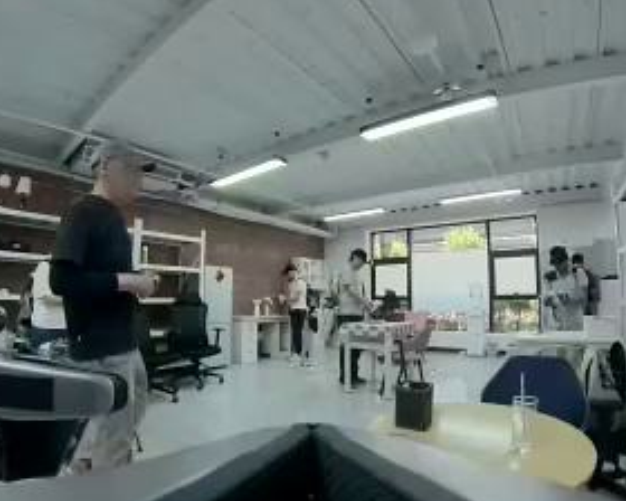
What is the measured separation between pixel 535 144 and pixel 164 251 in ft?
17.647

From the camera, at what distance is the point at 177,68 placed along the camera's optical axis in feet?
8.428

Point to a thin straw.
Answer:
[524, 403]

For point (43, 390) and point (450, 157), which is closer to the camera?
point (43, 390)

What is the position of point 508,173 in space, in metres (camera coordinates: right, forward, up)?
(2.686, 4.229, 1.075)

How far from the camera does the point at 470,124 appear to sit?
3.417m

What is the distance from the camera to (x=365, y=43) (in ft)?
7.659

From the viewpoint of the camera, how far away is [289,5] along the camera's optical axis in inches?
77.66

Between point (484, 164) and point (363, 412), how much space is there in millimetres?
3672

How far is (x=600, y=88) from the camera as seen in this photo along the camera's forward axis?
2446 millimetres

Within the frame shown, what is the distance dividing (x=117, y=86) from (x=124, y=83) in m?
0.151

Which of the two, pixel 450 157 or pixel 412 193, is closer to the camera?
pixel 450 157

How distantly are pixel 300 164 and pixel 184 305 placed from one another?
2497 mm

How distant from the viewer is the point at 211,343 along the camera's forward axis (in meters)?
4.553

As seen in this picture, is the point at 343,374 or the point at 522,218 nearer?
the point at 343,374

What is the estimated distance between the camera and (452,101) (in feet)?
8.063

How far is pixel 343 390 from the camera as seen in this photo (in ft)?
12.662

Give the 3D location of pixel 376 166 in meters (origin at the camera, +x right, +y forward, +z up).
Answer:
(0.915, 4.747, 1.209)
